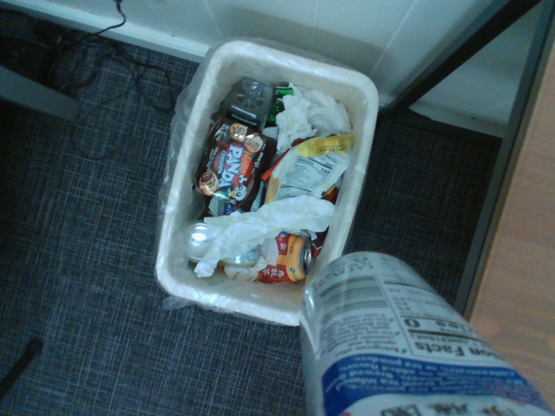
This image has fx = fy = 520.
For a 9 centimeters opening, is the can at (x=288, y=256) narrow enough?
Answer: yes
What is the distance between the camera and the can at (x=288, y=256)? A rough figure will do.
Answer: 72 centimeters
